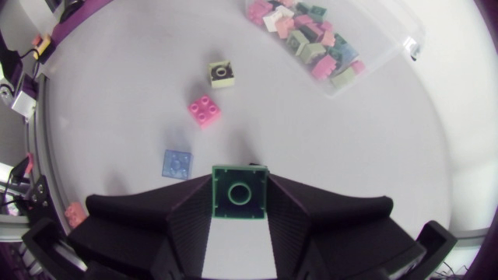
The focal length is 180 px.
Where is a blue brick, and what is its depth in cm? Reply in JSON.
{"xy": [177, 166], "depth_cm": 18.8}
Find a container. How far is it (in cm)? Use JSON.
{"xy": [370, 30], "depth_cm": 11.7}
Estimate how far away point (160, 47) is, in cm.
26.1
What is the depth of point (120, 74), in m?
0.240
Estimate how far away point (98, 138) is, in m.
0.206
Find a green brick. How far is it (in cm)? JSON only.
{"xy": [239, 181], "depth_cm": 10.3}
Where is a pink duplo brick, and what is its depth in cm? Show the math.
Location: (205, 110)
Opposite edges: (194, 118), (215, 104)
Span in the image = √((215 − 194)² + (118 − 104)²) = 25 px
Real span ≈ 3.0 cm
Depth = focal length × real span ÷ span in the image = 180 × 3.0 ÷ 25 = 21.6 cm
